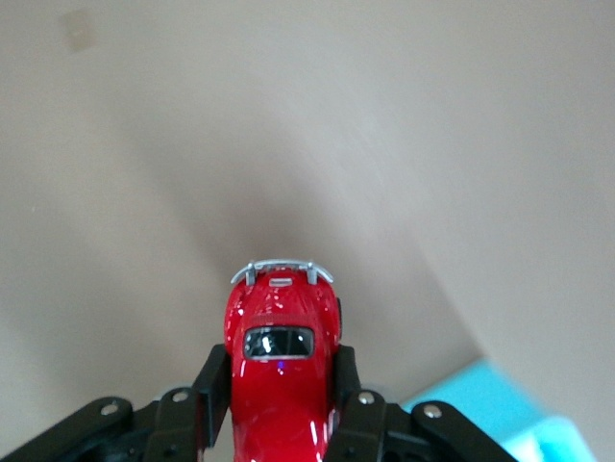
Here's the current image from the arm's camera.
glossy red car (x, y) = <281, 357>
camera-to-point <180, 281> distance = 32.9 cm.
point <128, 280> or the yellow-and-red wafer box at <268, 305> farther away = Yellow-and-red wafer box not found.
